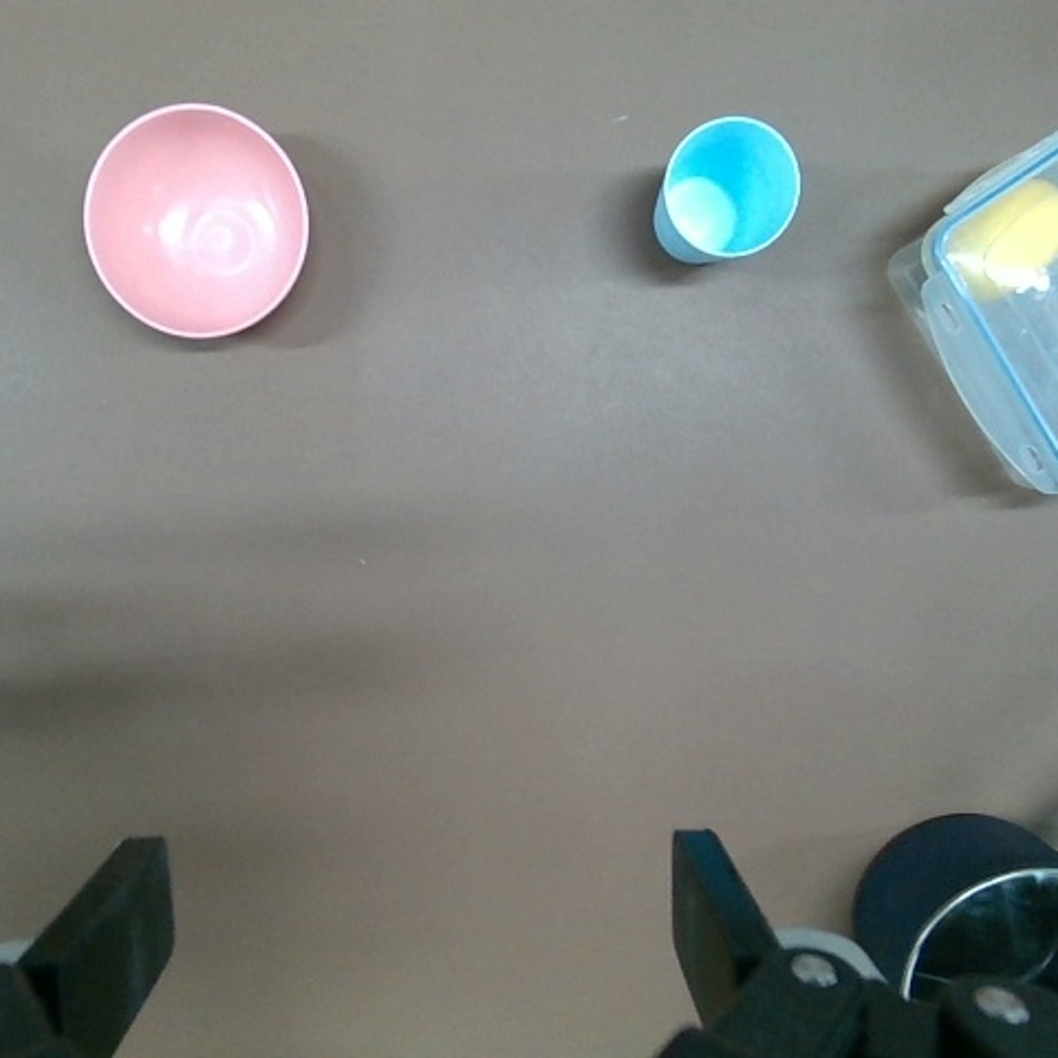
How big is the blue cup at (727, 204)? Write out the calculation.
Physical span ~ 8.3 cm
Opposite edges: (727, 117), (727, 258)
Apparent span = 258 - 117 = 141 px
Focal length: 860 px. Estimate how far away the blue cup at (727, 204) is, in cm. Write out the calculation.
Distance from the camera = focal length * physical span / apparent span = 860 * 8.3 / 141 = 50.6 cm
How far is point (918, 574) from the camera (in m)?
0.58
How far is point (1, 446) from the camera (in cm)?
57.5
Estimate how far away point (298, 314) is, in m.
0.56
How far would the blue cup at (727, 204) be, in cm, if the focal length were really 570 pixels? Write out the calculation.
Distance from the camera = focal length * physical span / apparent span = 570 * 8.3 / 141 = 33.6 cm
